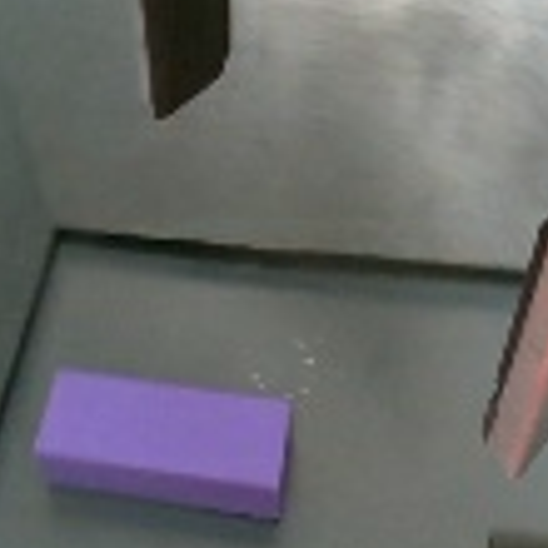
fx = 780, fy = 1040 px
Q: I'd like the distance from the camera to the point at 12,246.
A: 367 millimetres
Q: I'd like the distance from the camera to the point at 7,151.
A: 380 millimetres
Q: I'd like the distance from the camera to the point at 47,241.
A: 383 millimetres
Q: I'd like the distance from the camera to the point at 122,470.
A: 306 millimetres
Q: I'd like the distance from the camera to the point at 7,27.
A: 388 millimetres
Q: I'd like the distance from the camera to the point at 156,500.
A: 318 millimetres
